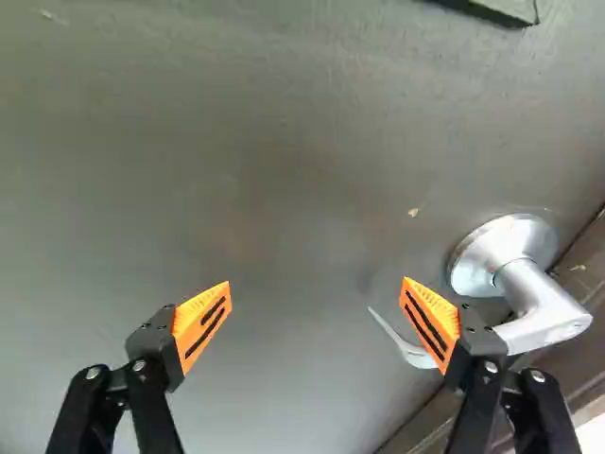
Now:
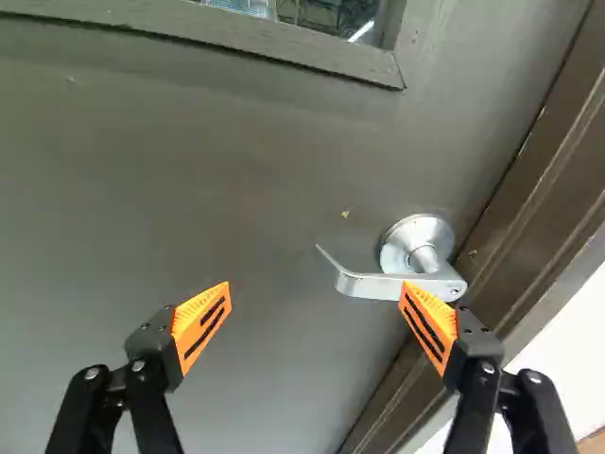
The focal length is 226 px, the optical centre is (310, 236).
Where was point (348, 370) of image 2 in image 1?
[386, 394]
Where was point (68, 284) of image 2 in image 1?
[62, 293]
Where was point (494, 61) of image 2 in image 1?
out of view
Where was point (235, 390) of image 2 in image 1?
[256, 408]
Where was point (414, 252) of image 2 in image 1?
[504, 267]
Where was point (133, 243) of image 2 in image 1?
[135, 247]
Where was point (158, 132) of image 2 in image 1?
[161, 95]
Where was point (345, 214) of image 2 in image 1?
[413, 212]
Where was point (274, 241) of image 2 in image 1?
[314, 248]
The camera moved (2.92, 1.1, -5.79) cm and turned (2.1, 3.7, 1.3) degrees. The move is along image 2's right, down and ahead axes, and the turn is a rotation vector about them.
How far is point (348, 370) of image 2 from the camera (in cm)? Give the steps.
In image 1: (386, 394)
Lens distortion: small
With the camera's turn undone = (386, 394) rotated by (-2.1, -3.7, -1.3) degrees = (375, 402)
Parallax in y = 402 − 370 = 32 px
Pixels from centre = 402 − 236 = 166 px
Depth = (focal length × move down − pixels from centre × move ahead) / parallax = (226 × 1.1 − 166 × (-5.79)) / 32 = (248.6 − (-961.14)) / 32 = 1209.74 / 32 = 37.8 cm
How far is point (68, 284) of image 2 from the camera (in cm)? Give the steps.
In image 1: (62, 293)
Lens distortion: too large to triangulate
Estimated depth ≈ 23.4 cm
